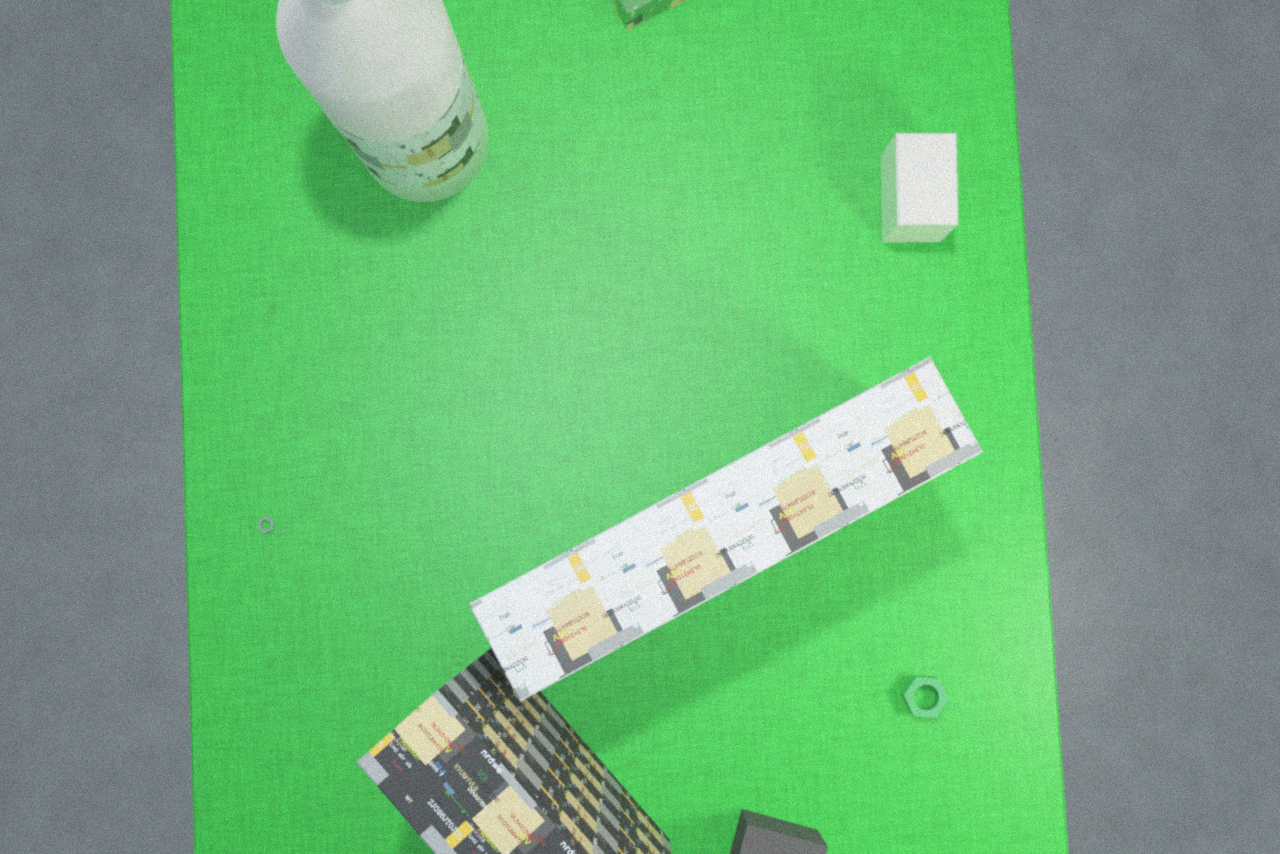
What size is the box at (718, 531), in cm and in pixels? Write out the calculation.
Real span ≈ 28.0 cm
Edge pixels: (494, 652), (955, 404)
Span in the image = √((955 - 494)² + (652 - 404)²) = 523 px
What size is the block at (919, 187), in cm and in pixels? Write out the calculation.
Real span ≈ 7.1 cm
Edge pixels: (919, 133), (919, 241)
Span in the image = 241 - 133 = 108 px
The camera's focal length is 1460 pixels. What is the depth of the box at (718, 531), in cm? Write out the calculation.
Distance from the camera = focal length × real span / span in the image = 1460 × 28.0 / 523 = 78.2 cm
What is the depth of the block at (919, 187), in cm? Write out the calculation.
Distance from the camera = focal length × real span / span in the image = 1460 × 7.1 / 108 = 96.0 cm
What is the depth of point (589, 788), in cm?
84.1
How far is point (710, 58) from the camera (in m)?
1.002
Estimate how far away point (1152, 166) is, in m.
1.865
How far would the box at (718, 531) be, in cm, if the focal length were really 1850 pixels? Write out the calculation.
Distance from the camera = focal length × real span / span in the image = 1850 × 28.0 / 523 = 99.0 cm
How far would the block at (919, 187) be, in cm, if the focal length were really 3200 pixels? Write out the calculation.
Distance from the camera = focal length × real span / span in the image = 3200 × 7.1 / 108 = 210.4 cm
